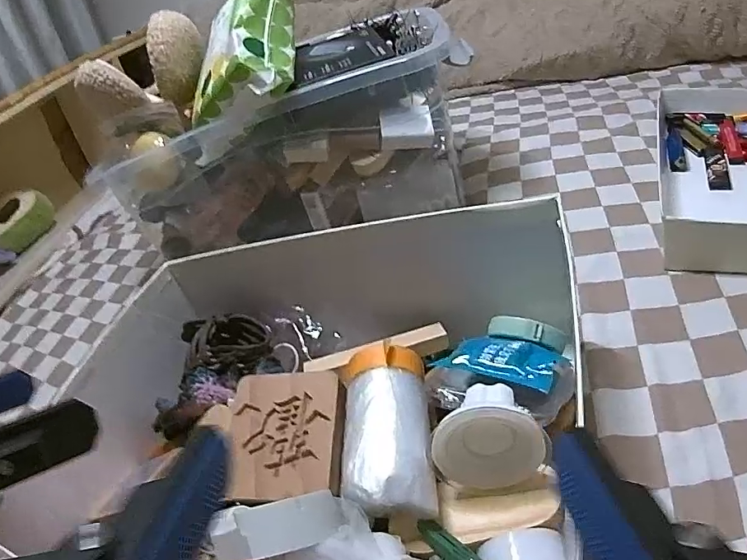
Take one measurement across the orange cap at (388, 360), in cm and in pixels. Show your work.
True size ~ 3.9 cm
Edges: (346, 364), (420, 358)
Size in the image = sqrt((420 - 346)**2 + (364 - 358)**2) = 74 px
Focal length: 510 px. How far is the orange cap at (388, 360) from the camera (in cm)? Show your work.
Depth = focal length * true size / size in the image = 510 * 3.9 / 74 = 26.9 cm
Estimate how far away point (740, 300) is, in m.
0.317
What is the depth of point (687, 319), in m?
0.322
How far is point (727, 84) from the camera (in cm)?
59.9
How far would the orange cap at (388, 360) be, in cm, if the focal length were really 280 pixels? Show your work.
Depth = focal length * true size / size in the image = 280 * 3.9 / 74 = 14.8 cm
